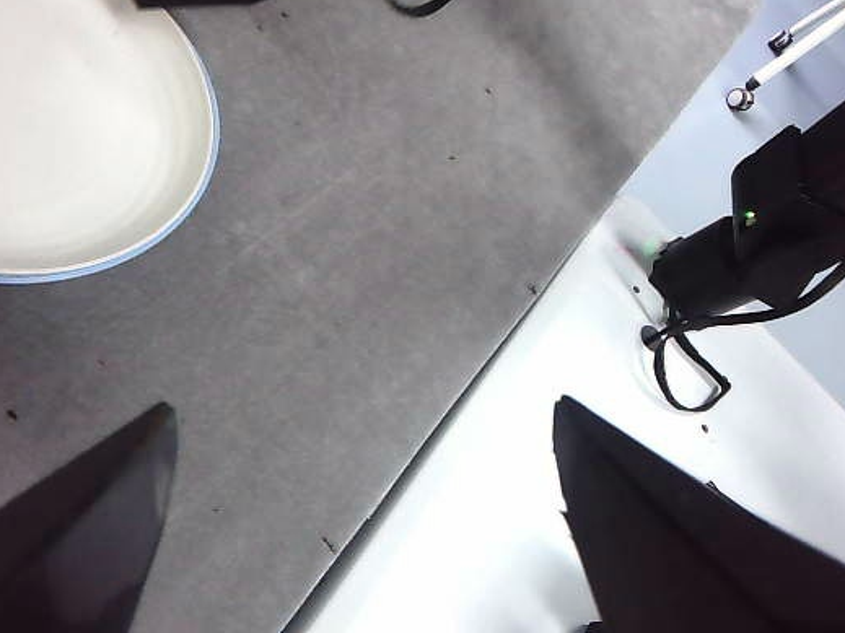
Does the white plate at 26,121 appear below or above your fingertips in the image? above
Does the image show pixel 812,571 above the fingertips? no
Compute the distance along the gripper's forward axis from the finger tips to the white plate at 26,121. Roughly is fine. about 25 cm
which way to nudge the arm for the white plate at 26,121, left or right left
